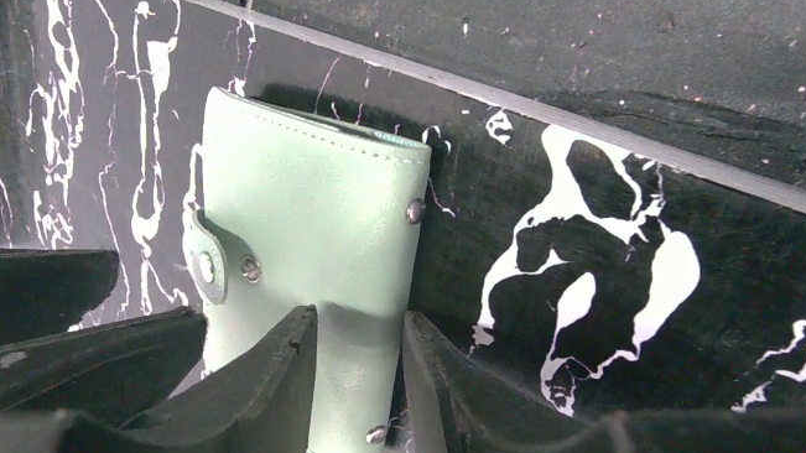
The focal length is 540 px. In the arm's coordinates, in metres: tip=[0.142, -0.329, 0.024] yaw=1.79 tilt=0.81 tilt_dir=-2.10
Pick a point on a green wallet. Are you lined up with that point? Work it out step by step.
Green wallet: pixel (301, 237)
Spot straight below the gripper: (358, 321)
Offset right in the picture ≈ -0.016 m
Offset up in the picture ≈ 0.022 m
Picture right, in the arm's axes = (cos(yaw), sin(yaw)) = (cos(1.79), sin(1.79)) = (-0.217, 0.976)
Picture up, in the arm's axes = (-sin(yaw), cos(yaw)) = (-0.976, -0.217)
Move = offset right × picture right + offset up × picture up = -0.016 × (-0.217, 0.976) + 0.022 × (-0.976, -0.217) = (-0.018, -0.020) m
New position = tip + move = (0.142, -0.329) + (-0.018, -0.020) = (0.124, -0.349) m
Length of the move = √((-0.018)² + (-0.020)²) = 0.027 m
Lined up (within 0.02 m)? 0.027 ≥ 0.02, so no
